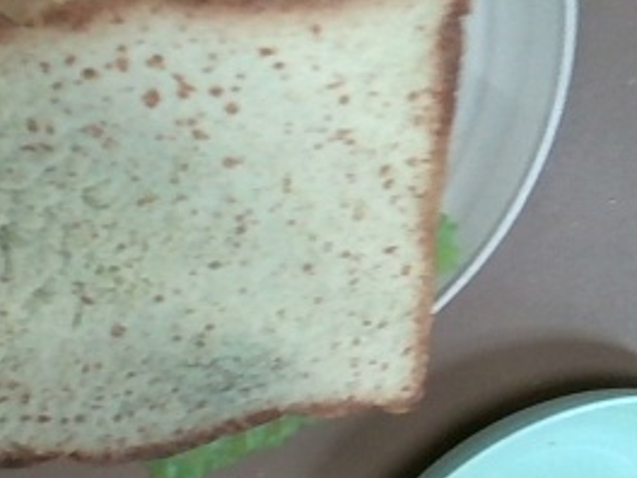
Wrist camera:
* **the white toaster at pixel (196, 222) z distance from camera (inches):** Not in view
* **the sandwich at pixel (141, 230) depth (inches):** 8
